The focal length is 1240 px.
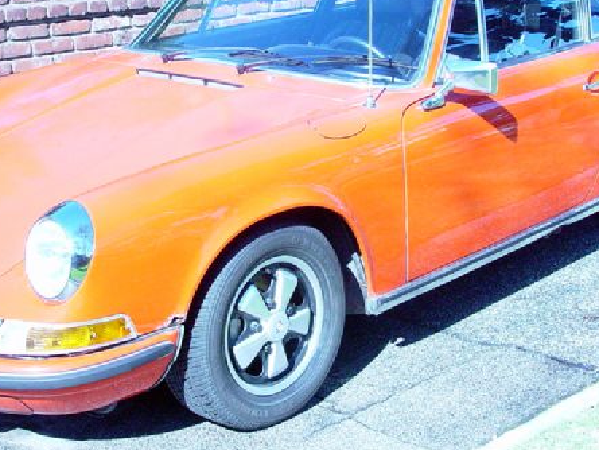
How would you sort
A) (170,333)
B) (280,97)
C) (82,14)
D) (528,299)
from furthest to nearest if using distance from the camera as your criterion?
1. (82,14)
2. (528,299)
3. (280,97)
4. (170,333)

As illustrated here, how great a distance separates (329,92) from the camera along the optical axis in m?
4.56

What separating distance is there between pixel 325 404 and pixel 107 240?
1179 mm

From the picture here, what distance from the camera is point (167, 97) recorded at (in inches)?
184

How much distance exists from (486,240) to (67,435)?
177cm

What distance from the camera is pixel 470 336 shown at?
5005 millimetres

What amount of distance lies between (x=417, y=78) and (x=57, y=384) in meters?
1.79

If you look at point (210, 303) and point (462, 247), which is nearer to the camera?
point (210, 303)

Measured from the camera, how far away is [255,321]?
4.14 meters

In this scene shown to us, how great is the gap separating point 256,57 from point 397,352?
50.7 inches

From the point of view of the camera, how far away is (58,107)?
4.77 meters

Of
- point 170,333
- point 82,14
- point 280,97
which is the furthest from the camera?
point 82,14

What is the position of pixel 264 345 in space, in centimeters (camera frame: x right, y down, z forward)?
(-12, 40, 417)

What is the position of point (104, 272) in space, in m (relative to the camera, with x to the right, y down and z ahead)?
(-0.57, 0.14, 3.67)

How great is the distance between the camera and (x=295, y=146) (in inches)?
164

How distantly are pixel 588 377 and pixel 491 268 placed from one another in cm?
127

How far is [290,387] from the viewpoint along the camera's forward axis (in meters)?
4.27

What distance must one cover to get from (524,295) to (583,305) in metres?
0.27

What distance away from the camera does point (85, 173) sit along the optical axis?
13.5ft

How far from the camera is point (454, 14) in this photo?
15.5 feet

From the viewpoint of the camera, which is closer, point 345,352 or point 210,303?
point 210,303

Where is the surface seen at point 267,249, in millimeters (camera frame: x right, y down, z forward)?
(-105, 80, 4050)

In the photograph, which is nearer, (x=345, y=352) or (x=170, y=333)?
(x=170, y=333)
